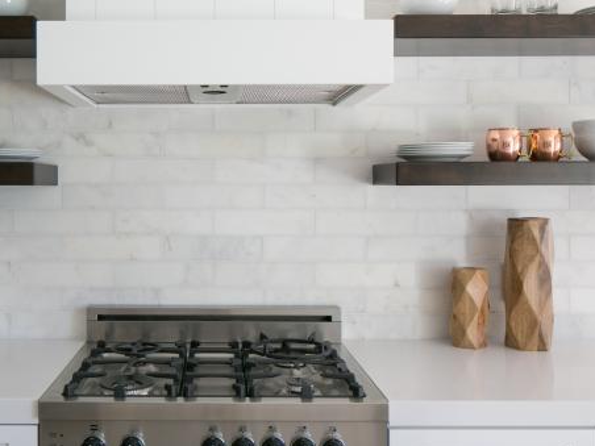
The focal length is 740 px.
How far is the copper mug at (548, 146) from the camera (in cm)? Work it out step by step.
Opposite edges: (525, 144), (571, 144)
Real size ~ 14.1 cm
Size in pixels = 571 - 525 = 46 px
Depth = focal length * real size / size in pixels = 740 * 14.1 / 46 = 226.8 cm
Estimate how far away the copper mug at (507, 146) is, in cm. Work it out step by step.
Opposite edges: (485, 144), (524, 144)
Real size ~ 12.0 cm
Size in pixels = 524 - 485 = 39 px
Depth = focal length * real size / size in pixels = 740 * 12.0 / 39 = 227.7 cm
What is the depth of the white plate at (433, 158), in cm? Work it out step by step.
Opposite edges: (399, 159), (467, 159)
Real size ~ 20.9 cm
Size in pixels = 467 - 399 = 68 px
Depth = focal length * real size / size in pixels = 740 * 20.9 / 68 = 227.4 cm
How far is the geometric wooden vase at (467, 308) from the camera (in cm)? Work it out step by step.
Opposite edges: (472, 266), (467, 349)
Real size ~ 26.0 cm
Size in pixels = sqrt((472 - 467)**2 + (349 - 266)**2) = 83 px
Depth = focal length * real size / size in pixels = 740 * 26.0 / 83 = 231.8 cm
